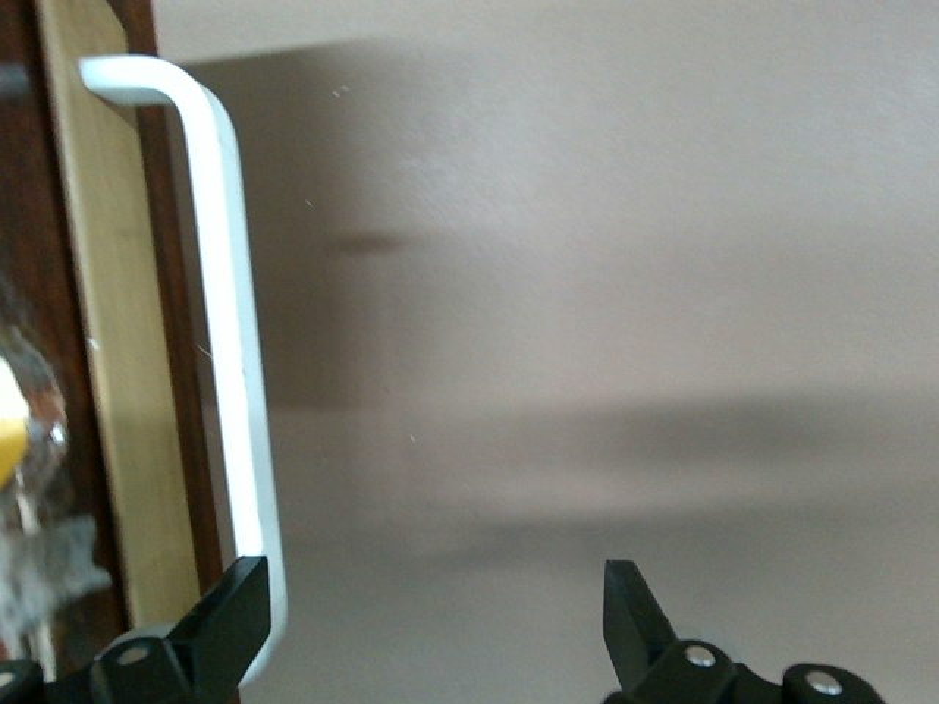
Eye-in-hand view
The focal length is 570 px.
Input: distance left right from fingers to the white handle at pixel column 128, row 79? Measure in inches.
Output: 2.9in to the left
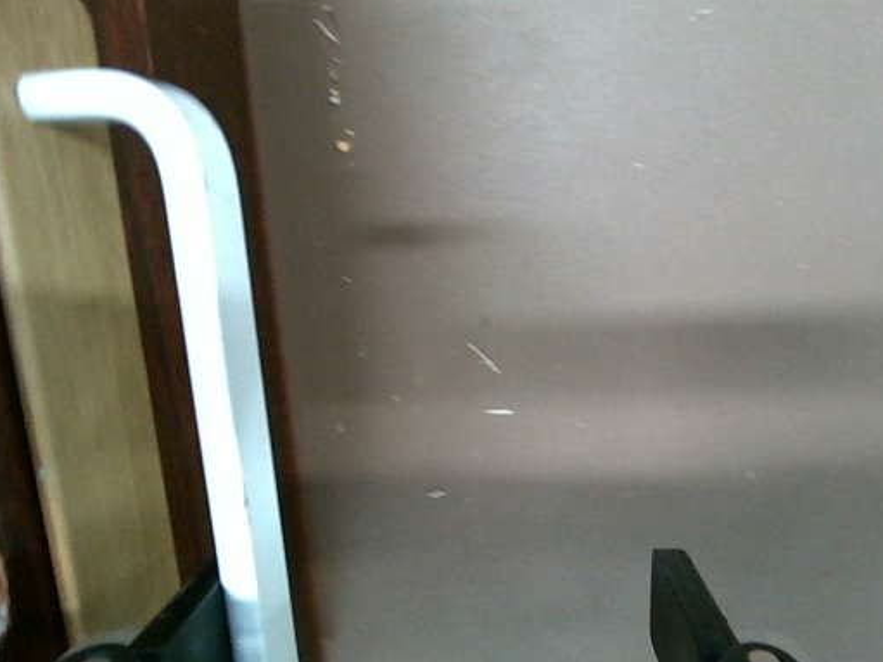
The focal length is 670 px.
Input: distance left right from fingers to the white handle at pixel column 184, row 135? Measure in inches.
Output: 1.8in to the left
